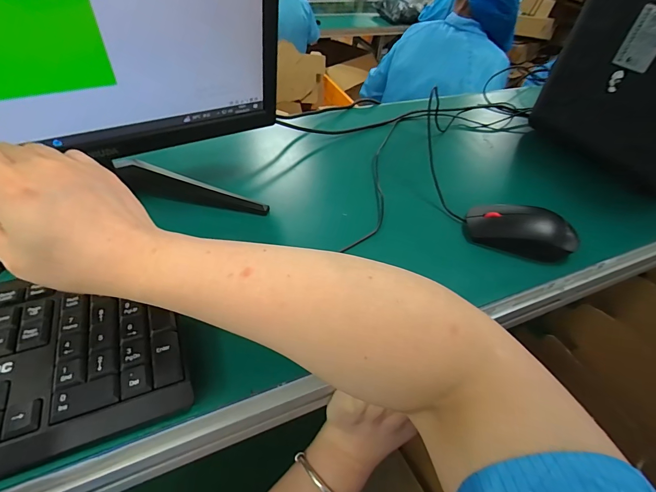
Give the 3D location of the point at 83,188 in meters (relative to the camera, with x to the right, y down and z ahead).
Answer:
(-0.144, -0.034, 0.210)

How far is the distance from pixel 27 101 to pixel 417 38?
3.784ft

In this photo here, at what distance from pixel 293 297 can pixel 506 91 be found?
69.8cm

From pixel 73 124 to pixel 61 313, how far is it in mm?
154

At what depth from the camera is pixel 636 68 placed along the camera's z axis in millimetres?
391

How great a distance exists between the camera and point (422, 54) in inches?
44.29

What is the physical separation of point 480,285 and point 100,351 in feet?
1.030

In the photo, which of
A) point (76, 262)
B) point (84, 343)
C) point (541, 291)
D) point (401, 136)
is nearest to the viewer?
point (76, 262)

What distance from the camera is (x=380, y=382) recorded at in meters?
0.204

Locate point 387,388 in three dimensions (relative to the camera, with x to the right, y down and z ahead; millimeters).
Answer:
(34, 82, 205)

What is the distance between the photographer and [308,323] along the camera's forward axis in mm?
204

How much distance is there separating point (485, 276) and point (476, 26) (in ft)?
3.207

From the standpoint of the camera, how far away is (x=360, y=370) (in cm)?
20.5

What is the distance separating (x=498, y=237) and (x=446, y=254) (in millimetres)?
53

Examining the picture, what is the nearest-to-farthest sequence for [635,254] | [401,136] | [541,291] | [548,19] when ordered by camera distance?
[541,291] < [635,254] < [401,136] < [548,19]

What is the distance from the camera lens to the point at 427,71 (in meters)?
1.123

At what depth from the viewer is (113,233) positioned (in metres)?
0.204

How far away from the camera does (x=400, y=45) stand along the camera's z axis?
1.186 meters

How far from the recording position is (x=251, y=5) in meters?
0.303

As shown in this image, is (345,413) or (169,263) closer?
(169,263)

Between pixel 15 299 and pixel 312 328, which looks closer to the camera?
pixel 312 328

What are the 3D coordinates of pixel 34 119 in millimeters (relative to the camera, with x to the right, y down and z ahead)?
(-228, -98, 277)

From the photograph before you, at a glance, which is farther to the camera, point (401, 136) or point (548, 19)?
point (548, 19)
